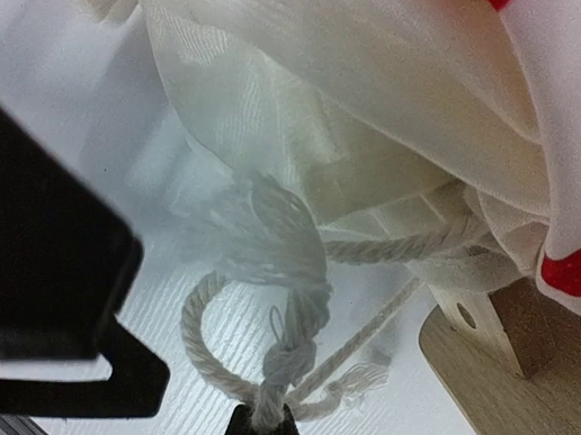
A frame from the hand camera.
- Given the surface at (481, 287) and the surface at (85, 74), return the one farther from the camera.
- The surface at (85, 74).
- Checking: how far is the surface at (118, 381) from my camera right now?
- 81mm.
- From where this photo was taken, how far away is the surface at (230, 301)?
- 166mm.
